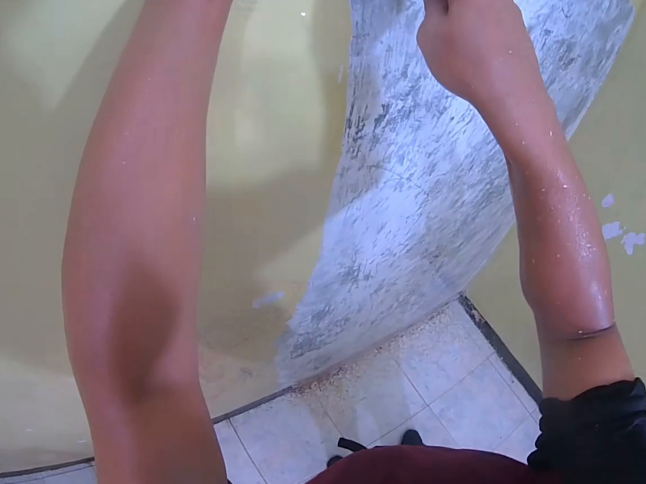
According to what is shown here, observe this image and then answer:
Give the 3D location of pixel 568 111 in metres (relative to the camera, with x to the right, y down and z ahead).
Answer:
(0.581, -0.303, 0.622)

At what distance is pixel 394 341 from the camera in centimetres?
152.6

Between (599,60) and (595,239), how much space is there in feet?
2.136

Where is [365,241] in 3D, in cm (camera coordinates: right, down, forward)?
(7.6, 0.0, 61.9)

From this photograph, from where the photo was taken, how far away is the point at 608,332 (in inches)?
8.72

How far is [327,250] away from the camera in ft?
1.873

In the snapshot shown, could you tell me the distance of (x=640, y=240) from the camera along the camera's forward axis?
675 millimetres

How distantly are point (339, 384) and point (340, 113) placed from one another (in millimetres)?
1286

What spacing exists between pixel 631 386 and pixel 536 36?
1.575 feet

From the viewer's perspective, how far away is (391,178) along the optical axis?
0.490 metres

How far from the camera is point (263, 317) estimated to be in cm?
65.8

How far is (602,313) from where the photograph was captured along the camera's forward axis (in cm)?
22.2

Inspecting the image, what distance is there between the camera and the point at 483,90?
0.568 ft

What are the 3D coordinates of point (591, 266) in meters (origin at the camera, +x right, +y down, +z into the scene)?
(0.212, 0.025, 0.212)

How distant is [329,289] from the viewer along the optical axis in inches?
27.91

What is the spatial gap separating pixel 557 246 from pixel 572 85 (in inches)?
23.48
